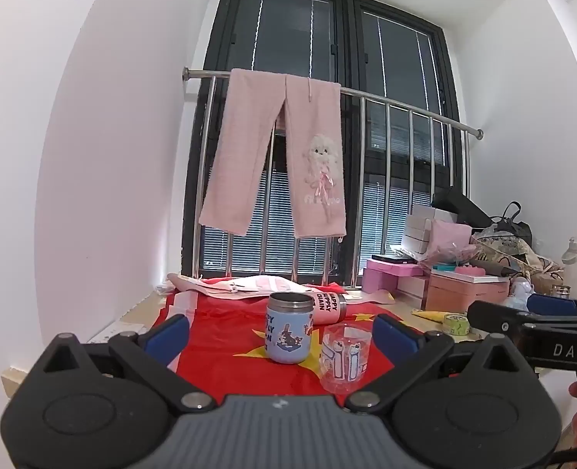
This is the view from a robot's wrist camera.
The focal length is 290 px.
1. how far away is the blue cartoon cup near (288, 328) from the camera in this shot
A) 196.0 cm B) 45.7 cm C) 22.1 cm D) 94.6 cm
B
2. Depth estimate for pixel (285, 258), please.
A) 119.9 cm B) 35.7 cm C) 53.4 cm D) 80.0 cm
A
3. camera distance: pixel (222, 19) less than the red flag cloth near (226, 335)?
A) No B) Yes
A
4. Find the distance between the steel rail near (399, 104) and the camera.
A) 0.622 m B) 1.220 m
B
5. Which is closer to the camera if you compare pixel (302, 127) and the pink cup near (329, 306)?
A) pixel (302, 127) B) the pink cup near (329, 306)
B
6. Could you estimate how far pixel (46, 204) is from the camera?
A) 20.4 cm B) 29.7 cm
B
